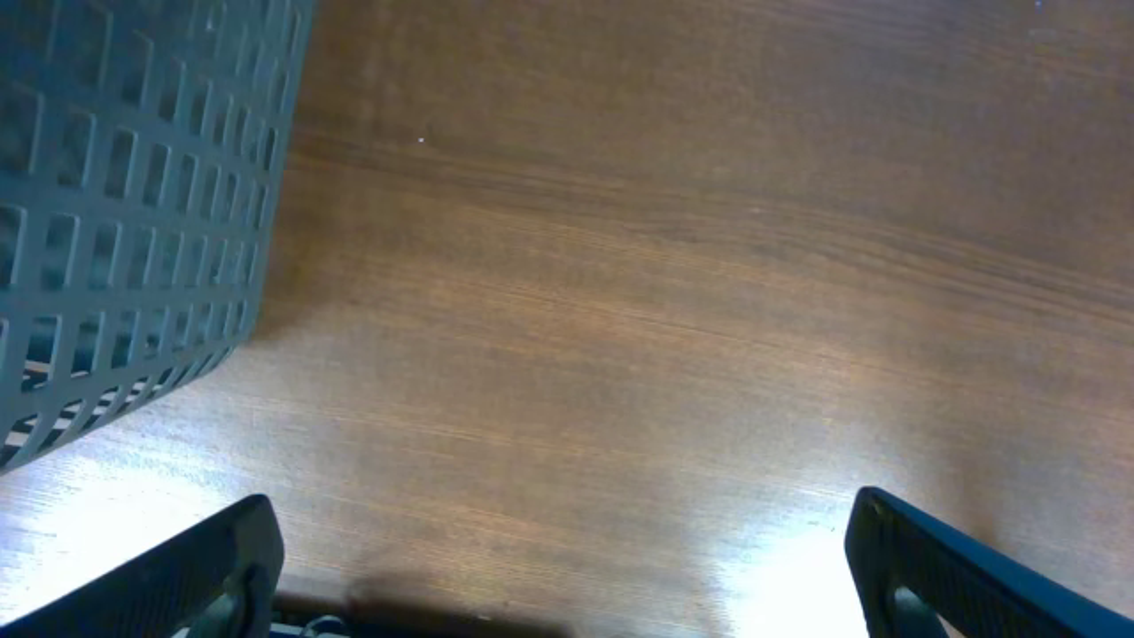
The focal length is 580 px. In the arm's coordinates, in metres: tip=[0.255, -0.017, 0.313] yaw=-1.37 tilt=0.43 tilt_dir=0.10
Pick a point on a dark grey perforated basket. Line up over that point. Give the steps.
Dark grey perforated basket: pixel (147, 82)
Where the gripper would land: (549, 354)
Gap right in the picture ≈ -0.162 m
Gap up in the picture ≈ 0.124 m
Picture right, in the arm's axes = (cos(yaw), sin(yaw)) = (cos(-1.37), sin(-1.37)) = (0.199, -0.980)
Picture up, in the arm's axes = (-sin(yaw), cos(yaw)) = (0.980, 0.199)
Move = gap right × picture right + gap up × picture up = -0.162 × (0.199, -0.980) + 0.124 × (0.980, 0.199) = (0.089, 0.183) m
New position = tip + move = (0.255, -0.017) + (0.089, 0.183) = (0.344, 0.166) m
Distance to move = √(0.089² + 0.183²) = 0.203 m
Already lined up (within 0.02 m)? 0.203 ≥ 0.02, so no
